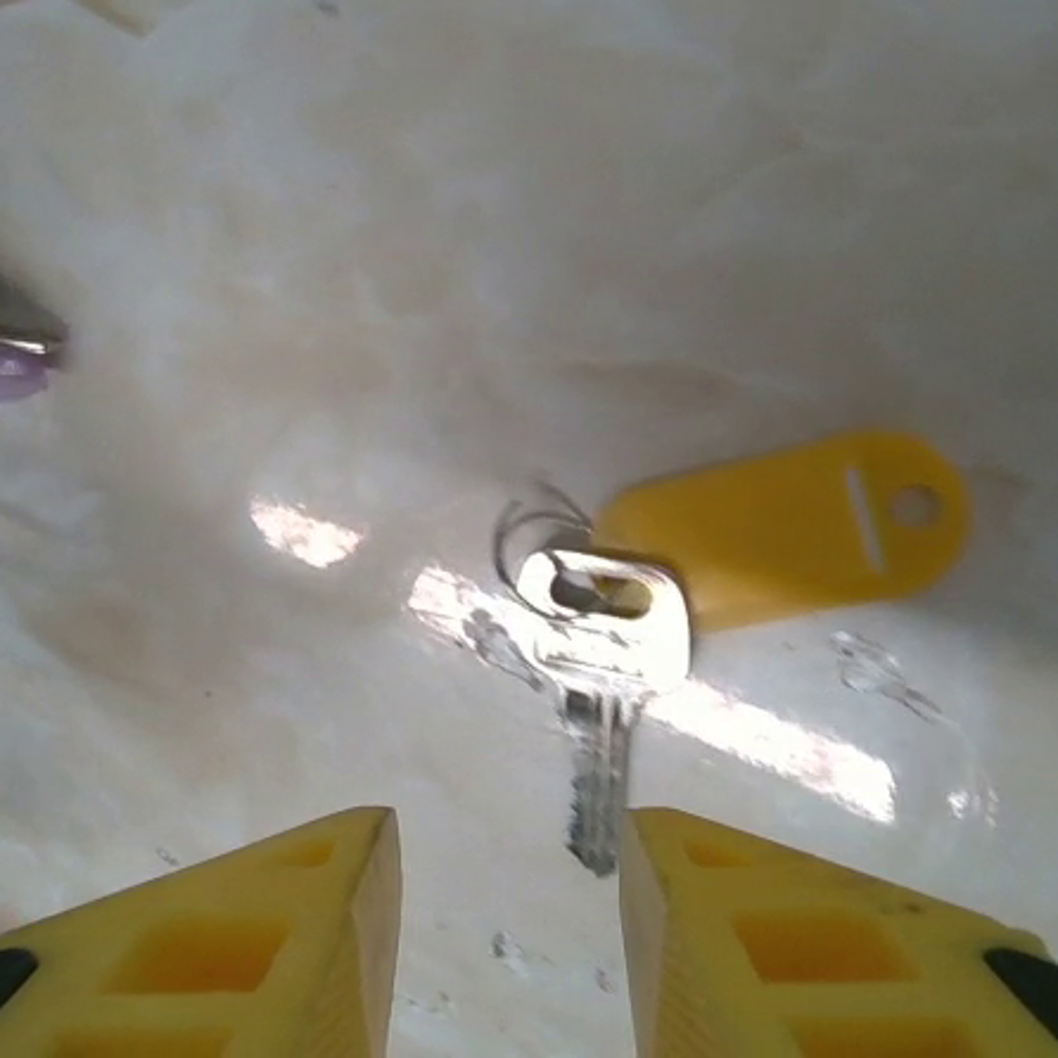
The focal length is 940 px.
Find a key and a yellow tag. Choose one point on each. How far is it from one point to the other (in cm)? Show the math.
Key: at (613, 629), depth ≈ 13.3 cm
Yellow tag: at (850, 518), depth ≈ 11.8 cm
Difference across the image ≈ 3.3 cm
Depth difference = 13.3 - 11.8 = 1.5 cm
Total distance = sqrt(difference across the image^2 + depth difference^2) = sqrt(3.3^2 + 1.5^2) = 3.6 cm
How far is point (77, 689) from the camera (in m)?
0.172
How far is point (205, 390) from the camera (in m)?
0.146
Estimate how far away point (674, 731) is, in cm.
13.5
